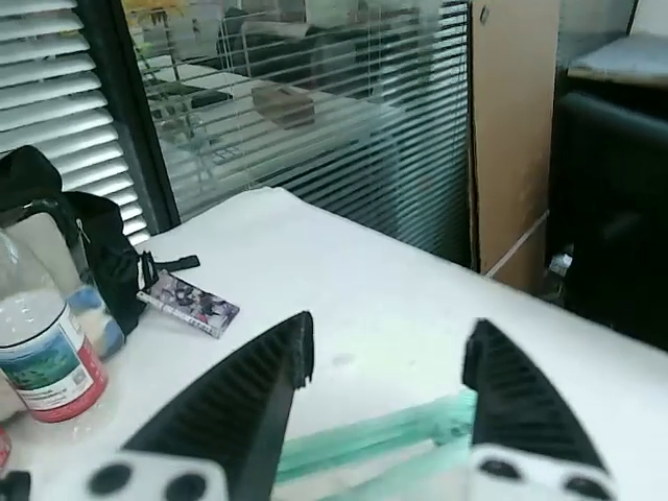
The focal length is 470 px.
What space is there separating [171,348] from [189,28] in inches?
17.77

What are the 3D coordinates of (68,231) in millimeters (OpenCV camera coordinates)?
(-242, -17, 415)

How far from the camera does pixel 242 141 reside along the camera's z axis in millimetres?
805

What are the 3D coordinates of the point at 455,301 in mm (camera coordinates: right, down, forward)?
(134, 60, 562)

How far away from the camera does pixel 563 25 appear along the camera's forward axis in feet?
4.53

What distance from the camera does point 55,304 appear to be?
354mm

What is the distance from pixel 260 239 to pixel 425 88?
0.64 meters

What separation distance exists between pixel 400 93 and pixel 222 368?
1037 millimetres

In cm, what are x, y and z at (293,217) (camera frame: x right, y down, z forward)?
(-7.9, -5.3, 74.7)

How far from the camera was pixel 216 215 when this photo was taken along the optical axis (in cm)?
76.4

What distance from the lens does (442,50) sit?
3.642 feet

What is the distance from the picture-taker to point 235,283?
0.61 metres

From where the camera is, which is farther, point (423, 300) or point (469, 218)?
point (469, 218)

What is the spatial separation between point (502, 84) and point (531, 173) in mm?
411

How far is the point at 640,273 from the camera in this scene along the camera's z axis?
0.59 meters

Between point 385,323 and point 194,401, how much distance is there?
0.45 metres

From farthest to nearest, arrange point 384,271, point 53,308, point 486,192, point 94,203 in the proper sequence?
point 486,192 → point 384,271 → point 94,203 → point 53,308

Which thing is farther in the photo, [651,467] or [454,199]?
[454,199]

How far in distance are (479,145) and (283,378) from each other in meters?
1.17

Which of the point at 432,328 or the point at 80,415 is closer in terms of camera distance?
the point at 80,415

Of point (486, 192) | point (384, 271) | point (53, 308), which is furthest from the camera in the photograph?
point (486, 192)

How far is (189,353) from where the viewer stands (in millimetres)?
512

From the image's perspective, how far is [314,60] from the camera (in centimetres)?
85.8
